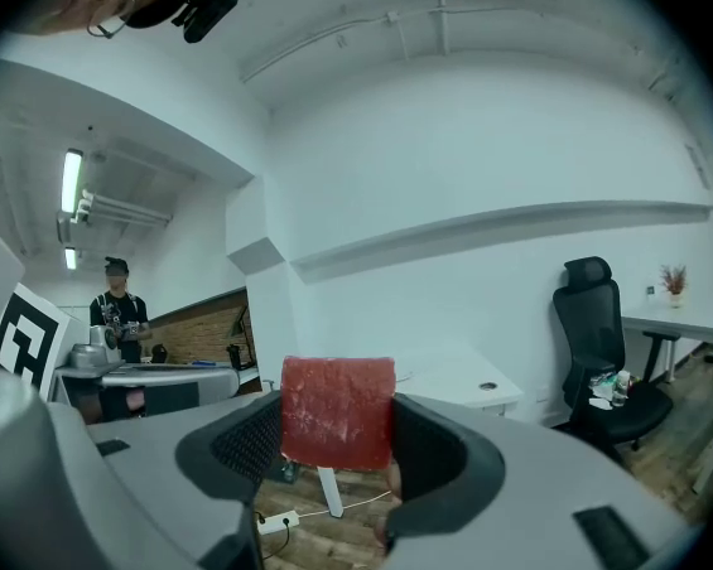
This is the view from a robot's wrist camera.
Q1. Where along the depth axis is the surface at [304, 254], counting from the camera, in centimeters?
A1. 120.5 cm.

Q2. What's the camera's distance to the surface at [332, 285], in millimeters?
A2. 1304 mm.

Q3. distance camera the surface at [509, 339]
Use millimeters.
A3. 955 mm.

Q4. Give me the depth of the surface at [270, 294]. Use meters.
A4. 1.232 m.

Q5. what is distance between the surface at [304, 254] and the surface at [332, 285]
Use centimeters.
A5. 28.5 cm.

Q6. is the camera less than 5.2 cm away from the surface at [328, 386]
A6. No.

